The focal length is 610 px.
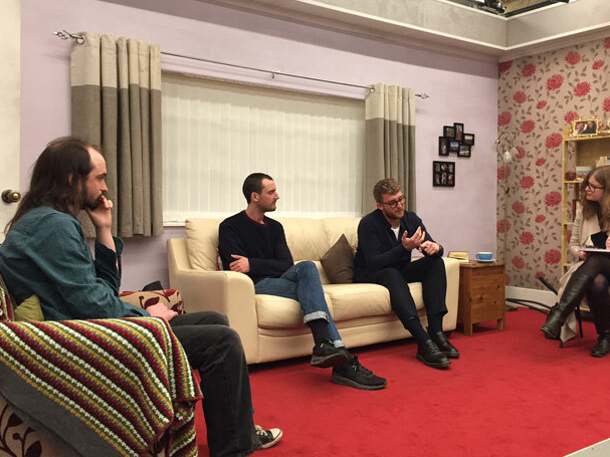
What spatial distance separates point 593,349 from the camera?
3.72 metres

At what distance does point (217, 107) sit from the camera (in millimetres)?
4384

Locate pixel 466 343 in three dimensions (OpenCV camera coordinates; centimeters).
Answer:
(107, 76, 402)

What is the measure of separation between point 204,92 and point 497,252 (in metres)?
3.41

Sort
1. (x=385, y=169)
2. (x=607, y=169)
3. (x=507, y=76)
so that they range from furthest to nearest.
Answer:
(x=507, y=76), (x=385, y=169), (x=607, y=169)

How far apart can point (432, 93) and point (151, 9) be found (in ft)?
8.75

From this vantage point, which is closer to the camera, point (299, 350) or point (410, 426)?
point (410, 426)

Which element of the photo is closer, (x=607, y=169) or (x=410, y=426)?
(x=410, y=426)

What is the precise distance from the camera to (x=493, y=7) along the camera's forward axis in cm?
562

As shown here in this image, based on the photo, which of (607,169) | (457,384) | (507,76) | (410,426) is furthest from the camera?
(507,76)

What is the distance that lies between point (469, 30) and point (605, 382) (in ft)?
11.5

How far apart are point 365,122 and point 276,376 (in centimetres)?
260

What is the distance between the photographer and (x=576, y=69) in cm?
537

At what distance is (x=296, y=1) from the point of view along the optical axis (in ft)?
14.5

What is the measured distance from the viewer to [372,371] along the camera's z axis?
10.9ft

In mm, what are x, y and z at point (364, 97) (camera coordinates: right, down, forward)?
(495, -1090, 5063)

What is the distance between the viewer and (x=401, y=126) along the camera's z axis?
5.06 metres

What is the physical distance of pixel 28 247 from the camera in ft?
5.37

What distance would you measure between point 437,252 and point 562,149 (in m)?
2.48

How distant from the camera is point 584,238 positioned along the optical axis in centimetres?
411

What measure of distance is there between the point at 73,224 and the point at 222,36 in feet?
9.69

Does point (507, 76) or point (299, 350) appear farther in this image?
point (507, 76)

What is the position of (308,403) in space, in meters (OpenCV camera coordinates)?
(0.01, 0.80, 2.76)
